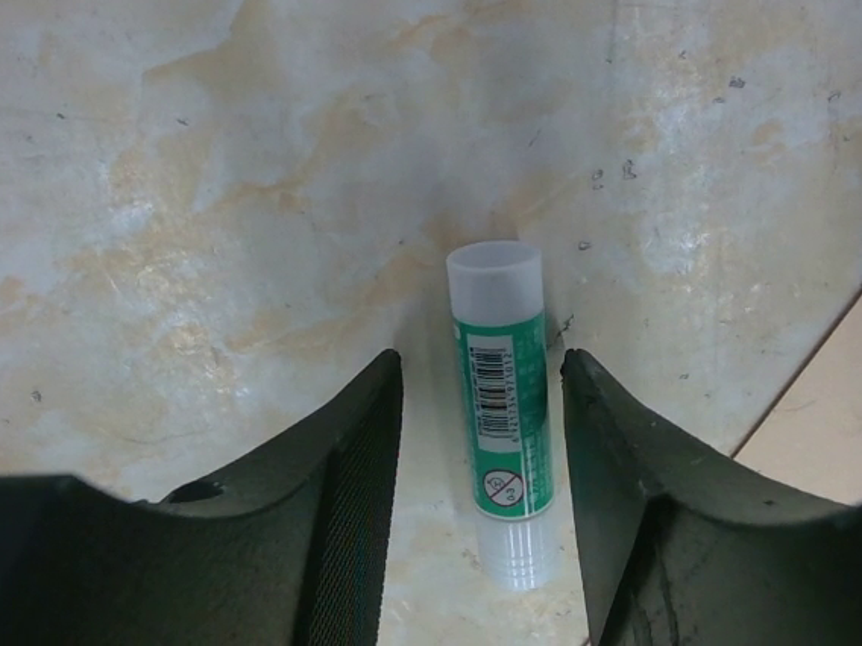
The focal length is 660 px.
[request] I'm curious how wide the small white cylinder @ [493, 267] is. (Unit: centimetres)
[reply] 1.8 cm
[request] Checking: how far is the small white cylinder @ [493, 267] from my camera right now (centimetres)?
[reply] 13.2 cm or so.
